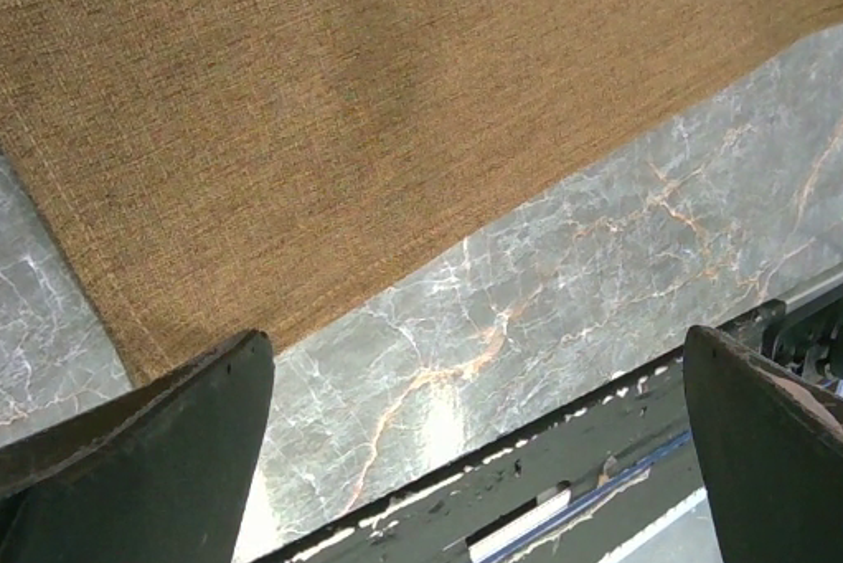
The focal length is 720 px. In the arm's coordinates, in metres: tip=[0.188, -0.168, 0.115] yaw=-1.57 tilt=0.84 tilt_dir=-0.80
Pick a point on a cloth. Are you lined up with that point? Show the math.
Cloth: pixel (299, 50)
Where the gripper would land if it went straight down: (265, 223)
Offset right in the image ≈ 0.016 m
Offset up in the image ≈ 0.053 m
Image right, in the arm's axes = (cos(yaw), sin(yaw)) = (cos(-1.57), sin(-1.57)) = (0.001, -1.000)
Image up, in the arm's axes = (-sin(yaw), cos(yaw)) = (1.000, 0.001)
Move = offset right × image right + offset up × image up = 0.016 × (0.001, -1.000) + 0.053 × (1.000, 0.001) = (0.053, -0.016) m
Goal = tip + move = (0.188, -0.168) + (0.053, -0.016) = (0.241, -0.184) m
Length of the move = √(0.053² + (-0.016)²) = 0.055 m
Lined up (within 0.02 m)? 0.055 ≥ 0.02, so no
